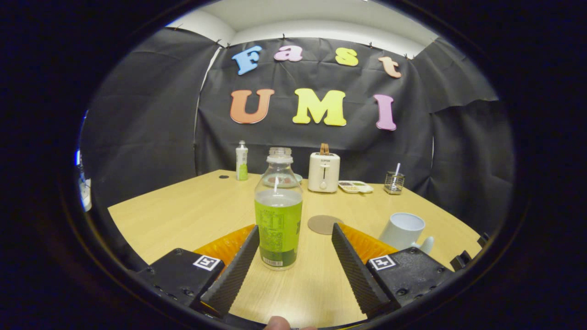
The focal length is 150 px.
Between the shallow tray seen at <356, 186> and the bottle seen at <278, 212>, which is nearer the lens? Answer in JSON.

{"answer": "bottle"}

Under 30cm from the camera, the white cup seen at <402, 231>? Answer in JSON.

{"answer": true}

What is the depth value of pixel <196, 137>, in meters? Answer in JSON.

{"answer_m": 0.824}

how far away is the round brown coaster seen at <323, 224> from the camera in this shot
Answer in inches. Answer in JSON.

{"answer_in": 13.2}

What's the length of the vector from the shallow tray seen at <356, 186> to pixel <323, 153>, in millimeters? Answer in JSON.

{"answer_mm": 228}

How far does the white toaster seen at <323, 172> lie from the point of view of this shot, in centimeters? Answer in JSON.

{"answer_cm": 56.6}

